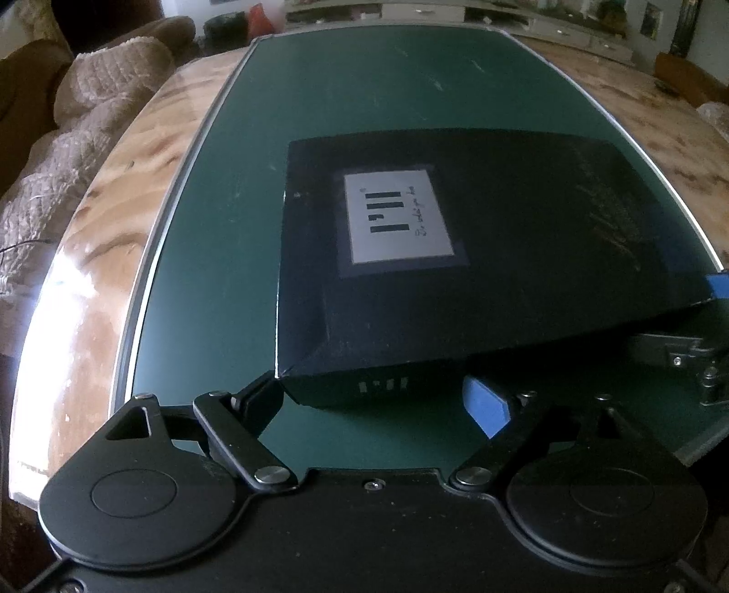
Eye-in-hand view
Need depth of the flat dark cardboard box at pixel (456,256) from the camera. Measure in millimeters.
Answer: Close to 152mm.
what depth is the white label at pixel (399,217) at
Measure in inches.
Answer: It's roughly 6.5in from the lens.
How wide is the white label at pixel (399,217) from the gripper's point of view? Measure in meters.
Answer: 0.047m or so.
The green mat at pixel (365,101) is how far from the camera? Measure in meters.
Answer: Looks like 0.341m.
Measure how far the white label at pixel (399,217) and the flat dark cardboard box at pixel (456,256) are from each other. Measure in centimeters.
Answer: About 3.5cm, straight-line.
